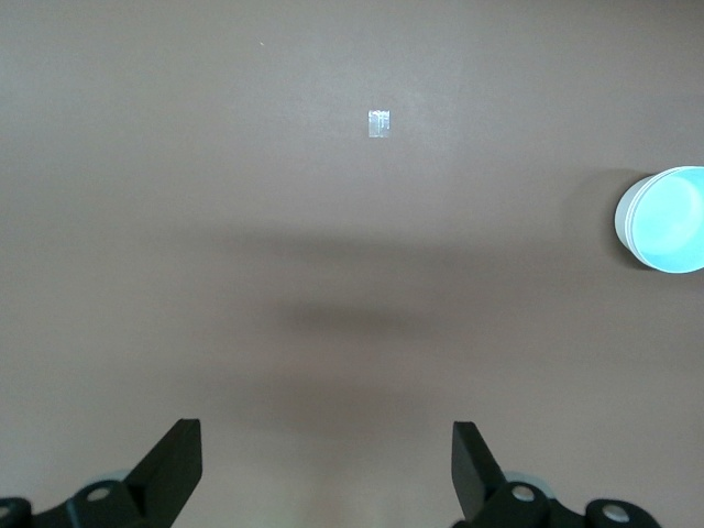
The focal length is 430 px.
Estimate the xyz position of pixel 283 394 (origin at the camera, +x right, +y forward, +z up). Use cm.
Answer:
(-9.8, 58.0, -17.1)

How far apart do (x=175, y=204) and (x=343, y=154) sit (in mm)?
218

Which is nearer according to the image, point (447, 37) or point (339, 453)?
point (447, 37)

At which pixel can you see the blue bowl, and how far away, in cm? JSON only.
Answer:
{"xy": [670, 219], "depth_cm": 50.4}

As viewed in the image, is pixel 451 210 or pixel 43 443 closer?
pixel 451 210

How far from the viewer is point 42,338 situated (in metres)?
0.573

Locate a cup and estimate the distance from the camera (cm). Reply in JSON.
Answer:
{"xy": [623, 223], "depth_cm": 49.6}

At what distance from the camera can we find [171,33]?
0.479 meters

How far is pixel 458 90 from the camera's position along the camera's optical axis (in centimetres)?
48.6

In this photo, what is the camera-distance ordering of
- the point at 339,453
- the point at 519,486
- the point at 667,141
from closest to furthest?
the point at 519,486 < the point at 667,141 < the point at 339,453

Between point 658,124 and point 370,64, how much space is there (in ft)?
1.123

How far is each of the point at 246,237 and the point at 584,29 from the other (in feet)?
1.491

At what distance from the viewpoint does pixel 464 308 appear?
548mm

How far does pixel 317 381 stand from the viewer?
0.574m

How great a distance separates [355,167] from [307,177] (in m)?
0.060

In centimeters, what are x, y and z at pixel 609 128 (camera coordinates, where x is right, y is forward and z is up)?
(29.7, 49.3, 16.4)

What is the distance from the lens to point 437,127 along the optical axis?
496 mm

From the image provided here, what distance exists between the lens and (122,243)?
541 millimetres

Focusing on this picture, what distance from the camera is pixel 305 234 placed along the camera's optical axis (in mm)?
532
